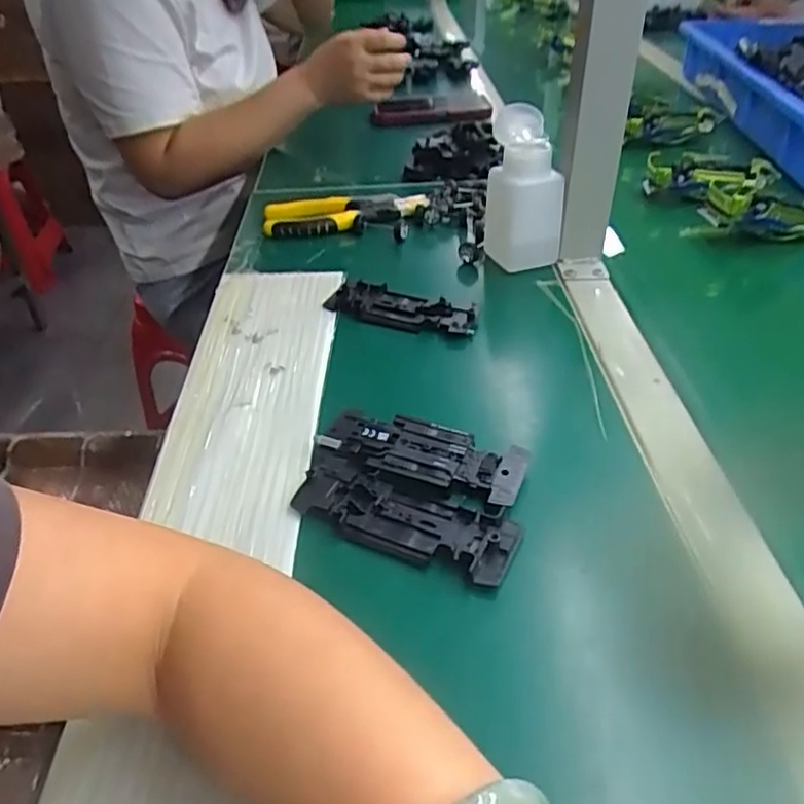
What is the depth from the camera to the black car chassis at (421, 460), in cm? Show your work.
Opposite edges: (318, 434), (520, 492)
Actual size across the line of sight: about 12.7 cm
Size in pixels = sqrt((520 - 318)^2 + (492 - 434)^2) = 210 px
Focal length: about 680 px
Distance = focal length * actual size / size in pixels = 680 * 12.7 / 210 = 41.1 cm
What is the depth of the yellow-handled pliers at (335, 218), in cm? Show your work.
Opposite edges: (263, 222), (425, 208)
Actual size across the line of sight: about 16.9 cm
Size in pixels = sqrt((425 - 263)^2 + (222 - 208)^2) = 163 px
Distance = focal length * actual size / size in pixels = 680 * 16.9 / 163 = 70.5 cm
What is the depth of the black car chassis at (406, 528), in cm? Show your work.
Opposite edges: (299, 487), (511, 560)
Actual size across the line of sight: about 12.4 cm
Size in pixels = sqrt((511 - 299)^2 + (560 - 487)^2) = 224 px
Distance = focal length * actual size / size in pixels = 680 * 12.4 / 224 = 37.6 cm
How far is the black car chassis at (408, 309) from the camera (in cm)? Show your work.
Opposite edges: (332, 294), (476, 326)
Actual size across the line of sight: about 12.1 cm
Size in pixels = sqrt((476 - 332)^2 + (326 - 294)^2) = 148 px
Distance = focal length * actual size / size in pixels = 680 * 12.1 / 148 = 55.6 cm
